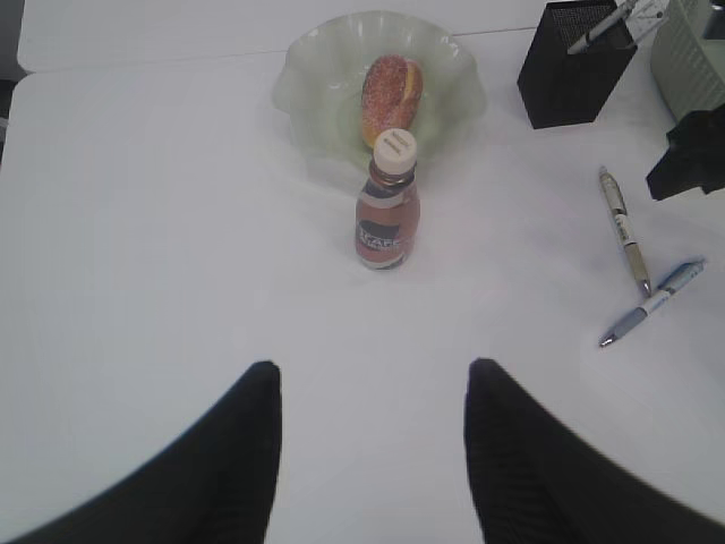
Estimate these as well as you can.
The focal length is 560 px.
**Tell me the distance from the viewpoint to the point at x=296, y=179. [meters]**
0.589 meters

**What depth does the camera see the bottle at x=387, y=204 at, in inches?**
17.7 inches

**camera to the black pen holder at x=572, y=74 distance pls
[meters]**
0.552 meters

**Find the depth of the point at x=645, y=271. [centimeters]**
54.3 centimeters

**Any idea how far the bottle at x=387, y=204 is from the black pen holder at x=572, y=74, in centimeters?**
25.2 centimeters

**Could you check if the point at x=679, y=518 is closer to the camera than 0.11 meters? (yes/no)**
Yes

